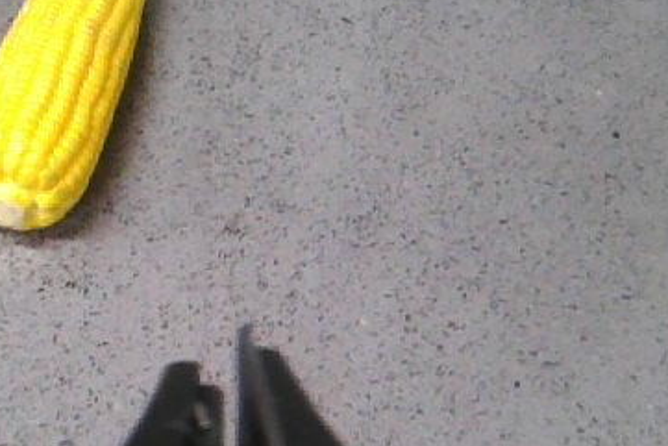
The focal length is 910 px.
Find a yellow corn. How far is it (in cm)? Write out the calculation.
Location: (36, 124)
Edge pixels: (4, 39), (121, 91)
Apparent size = √((121 - 4)² + (91 - 39)²) = 128 px
Real size ≈ 4.8 cm
Depth = focal length × real size / apparent size = 910 × 4.8 / 128 = 34.1 cm
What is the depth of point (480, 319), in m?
0.32
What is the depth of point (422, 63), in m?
0.41
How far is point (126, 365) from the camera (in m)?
0.31
